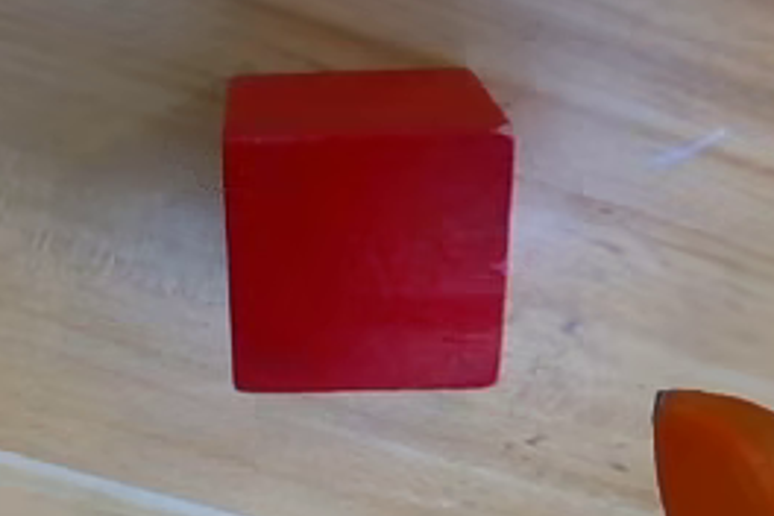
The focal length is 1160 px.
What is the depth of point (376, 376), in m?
0.172
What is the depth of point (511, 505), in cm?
23.1
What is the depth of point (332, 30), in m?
0.189
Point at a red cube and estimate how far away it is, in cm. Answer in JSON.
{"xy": [367, 180], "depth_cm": 15.8}
